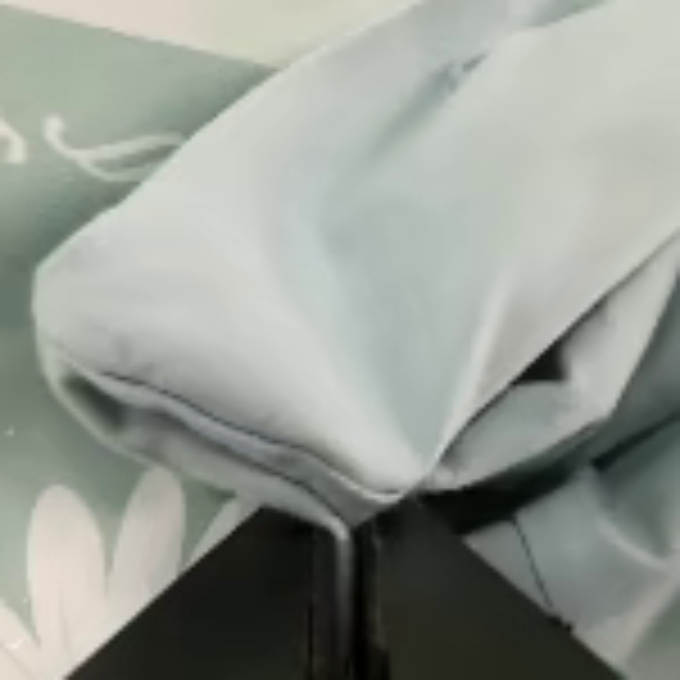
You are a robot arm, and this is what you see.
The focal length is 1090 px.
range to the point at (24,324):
17.1 cm
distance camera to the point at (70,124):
17.0 cm
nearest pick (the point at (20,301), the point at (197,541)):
The point at (20,301)
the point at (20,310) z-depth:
17.0 cm
